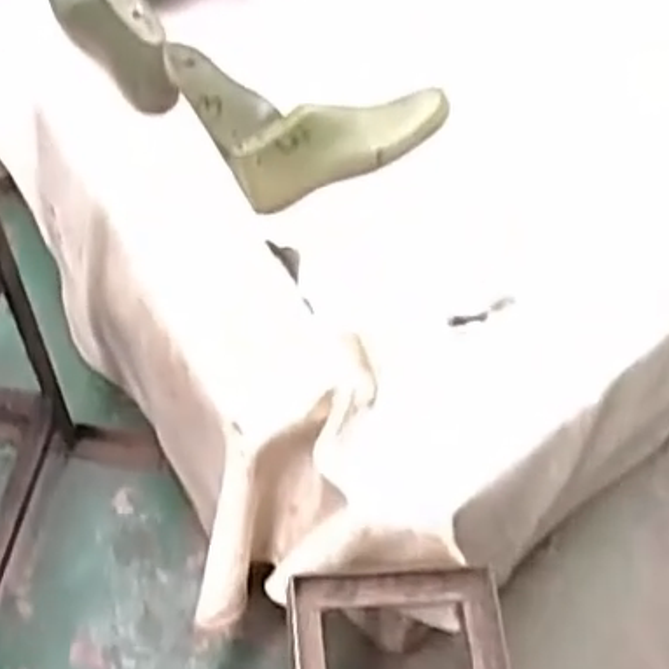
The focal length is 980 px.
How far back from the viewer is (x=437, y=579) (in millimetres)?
924

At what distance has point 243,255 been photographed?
102.5cm

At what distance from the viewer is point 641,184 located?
1.174 metres

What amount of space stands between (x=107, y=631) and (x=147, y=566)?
3.69 inches

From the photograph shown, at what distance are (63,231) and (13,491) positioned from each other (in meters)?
0.334

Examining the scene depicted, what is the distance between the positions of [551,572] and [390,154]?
1.763 ft

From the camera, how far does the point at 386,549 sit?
2.948ft

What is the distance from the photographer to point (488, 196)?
1.146 meters

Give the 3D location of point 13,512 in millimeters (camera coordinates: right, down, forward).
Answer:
(-380, 211, 1105)

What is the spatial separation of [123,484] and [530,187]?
617 millimetres

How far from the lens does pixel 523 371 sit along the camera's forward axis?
0.957 m

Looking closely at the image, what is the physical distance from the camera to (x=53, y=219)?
1.240 m

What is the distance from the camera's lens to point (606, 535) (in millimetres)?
1248

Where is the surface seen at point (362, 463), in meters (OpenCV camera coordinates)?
(0.022, 0.120, 0.906)

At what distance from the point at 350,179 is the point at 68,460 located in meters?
0.517

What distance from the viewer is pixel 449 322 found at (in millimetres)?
965

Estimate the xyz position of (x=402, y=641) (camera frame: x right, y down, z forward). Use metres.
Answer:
(0.071, 0.336, 1.073)

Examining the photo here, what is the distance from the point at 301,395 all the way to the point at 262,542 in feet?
0.624
